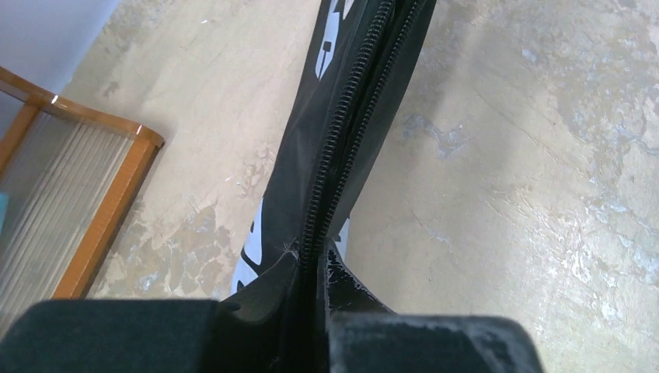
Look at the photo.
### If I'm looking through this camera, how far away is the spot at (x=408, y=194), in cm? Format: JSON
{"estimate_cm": 28.5}

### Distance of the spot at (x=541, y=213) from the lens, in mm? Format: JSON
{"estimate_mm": 262}

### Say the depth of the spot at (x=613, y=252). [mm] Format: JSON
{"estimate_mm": 244}

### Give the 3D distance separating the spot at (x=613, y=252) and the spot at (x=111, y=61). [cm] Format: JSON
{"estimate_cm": 54.3}

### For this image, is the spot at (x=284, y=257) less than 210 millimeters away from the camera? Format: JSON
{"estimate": true}

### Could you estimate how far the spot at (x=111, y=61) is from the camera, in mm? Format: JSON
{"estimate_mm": 402}

